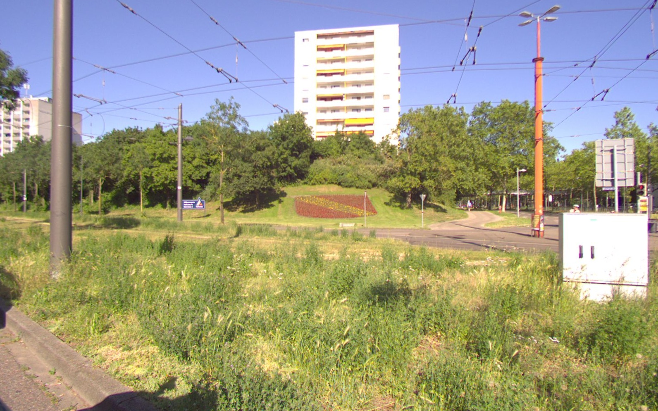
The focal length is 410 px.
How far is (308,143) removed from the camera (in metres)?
54.0

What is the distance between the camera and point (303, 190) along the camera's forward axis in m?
53.3

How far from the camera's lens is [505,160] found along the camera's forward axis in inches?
2757

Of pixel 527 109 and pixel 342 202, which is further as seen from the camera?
pixel 527 109

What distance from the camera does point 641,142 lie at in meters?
52.9

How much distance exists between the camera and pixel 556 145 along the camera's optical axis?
70851mm

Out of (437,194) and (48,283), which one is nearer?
(48,283)

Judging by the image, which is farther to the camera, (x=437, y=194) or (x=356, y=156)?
(x=356, y=156)

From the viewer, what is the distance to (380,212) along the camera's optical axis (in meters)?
46.3

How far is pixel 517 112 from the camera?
70.0m

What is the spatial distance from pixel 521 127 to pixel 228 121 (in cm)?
5975

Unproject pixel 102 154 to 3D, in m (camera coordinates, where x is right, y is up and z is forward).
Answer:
(-20.67, 4.55, 36.99)

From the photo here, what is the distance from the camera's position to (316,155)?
5807 centimetres

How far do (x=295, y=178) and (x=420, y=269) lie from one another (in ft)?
150

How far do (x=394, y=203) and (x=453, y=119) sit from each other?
105ft

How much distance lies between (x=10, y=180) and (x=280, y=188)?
39.7 meters

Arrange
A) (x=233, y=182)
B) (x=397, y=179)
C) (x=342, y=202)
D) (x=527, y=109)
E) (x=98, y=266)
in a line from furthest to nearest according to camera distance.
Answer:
1. (x=527, y=109)
2. (x=397, y=179)
3. (x=342, y=202)
4. (x=233, y=182)
5. (x=98, y=266)

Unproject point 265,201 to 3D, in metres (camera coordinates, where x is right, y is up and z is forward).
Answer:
(-7.77, 0.49, 50.06)

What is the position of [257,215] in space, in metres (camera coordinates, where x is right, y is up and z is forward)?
(-7.98, -1.08, 45.50)

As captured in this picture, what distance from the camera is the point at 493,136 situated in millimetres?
77667

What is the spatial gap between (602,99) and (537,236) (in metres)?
10.8

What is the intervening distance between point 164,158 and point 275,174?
14.1 metres

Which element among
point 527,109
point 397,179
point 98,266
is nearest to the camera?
point 98,266
